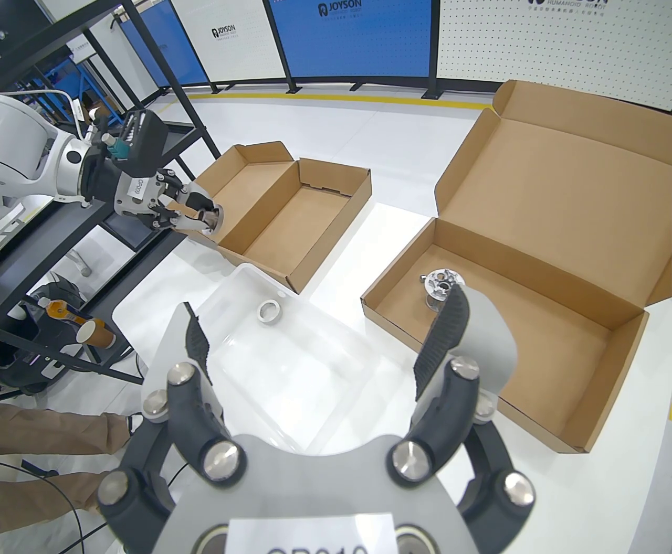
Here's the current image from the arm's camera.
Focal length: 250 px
> Please tell me the depth of the round metal hub at column 441, row 284 as seen from the camera.
Roughly 0.39 m.
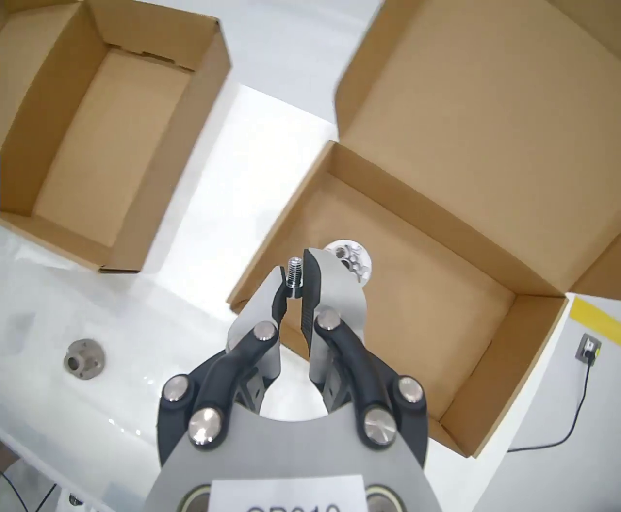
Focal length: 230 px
> Please tell me the depth of the small threaded bolt at column 293, row 278 as seen from the camera.
Roughly 0.12 m.
